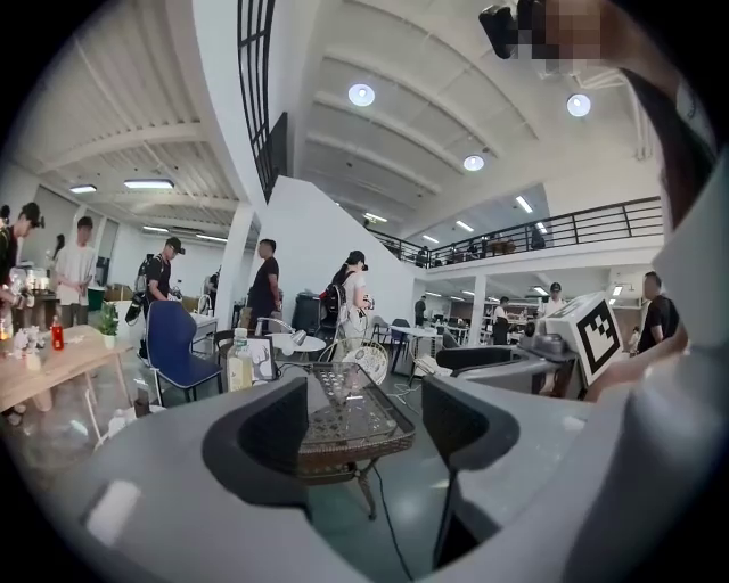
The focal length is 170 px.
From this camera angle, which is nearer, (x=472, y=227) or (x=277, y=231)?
(x=277, y=231)

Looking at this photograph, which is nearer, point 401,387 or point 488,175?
point 401,387

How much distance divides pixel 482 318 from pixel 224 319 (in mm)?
5317

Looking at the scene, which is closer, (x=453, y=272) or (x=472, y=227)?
(x=453, y=272)

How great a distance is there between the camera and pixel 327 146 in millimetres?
3810

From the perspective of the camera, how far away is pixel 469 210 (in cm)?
436.0

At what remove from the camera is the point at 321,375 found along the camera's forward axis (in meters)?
0.794

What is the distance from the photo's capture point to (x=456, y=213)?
4650 millimetres

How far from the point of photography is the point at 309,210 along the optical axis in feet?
10.870

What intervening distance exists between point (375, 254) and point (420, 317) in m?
2.693

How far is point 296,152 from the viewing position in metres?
3.625

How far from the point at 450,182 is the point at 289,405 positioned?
658.9 centimetres

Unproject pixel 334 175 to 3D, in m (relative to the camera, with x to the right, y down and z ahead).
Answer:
(-1.092, -3.902, 5.032)

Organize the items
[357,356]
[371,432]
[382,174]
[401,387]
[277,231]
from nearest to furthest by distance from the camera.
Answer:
1. [371,432]
2. [357,356]
3. [401,387]
4. [277,231]
5. [382,174]

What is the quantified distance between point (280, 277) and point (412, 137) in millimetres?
4599

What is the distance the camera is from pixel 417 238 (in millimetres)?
6197

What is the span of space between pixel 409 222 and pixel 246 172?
18.907ft

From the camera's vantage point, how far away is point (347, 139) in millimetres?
3723

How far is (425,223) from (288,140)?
4869 millimetres

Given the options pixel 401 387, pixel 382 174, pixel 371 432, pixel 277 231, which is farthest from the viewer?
pixel 382 174

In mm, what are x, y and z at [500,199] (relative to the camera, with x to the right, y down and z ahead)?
(3732, -2602, 3738)

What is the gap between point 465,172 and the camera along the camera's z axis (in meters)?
4.156

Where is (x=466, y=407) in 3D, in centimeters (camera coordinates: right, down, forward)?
(3.8, 4.4, 5.3)
